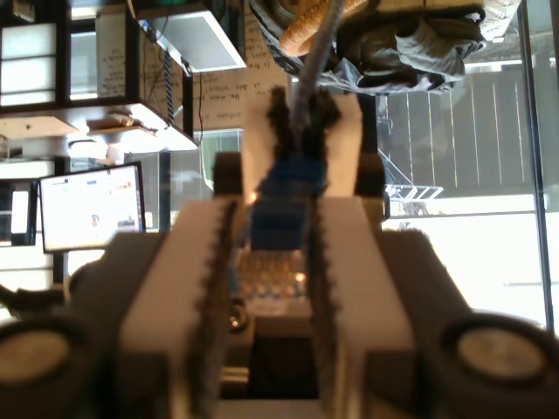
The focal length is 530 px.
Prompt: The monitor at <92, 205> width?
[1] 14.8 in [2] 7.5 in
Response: 1

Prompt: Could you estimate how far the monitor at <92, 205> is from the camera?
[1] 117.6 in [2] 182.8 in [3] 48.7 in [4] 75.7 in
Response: 4

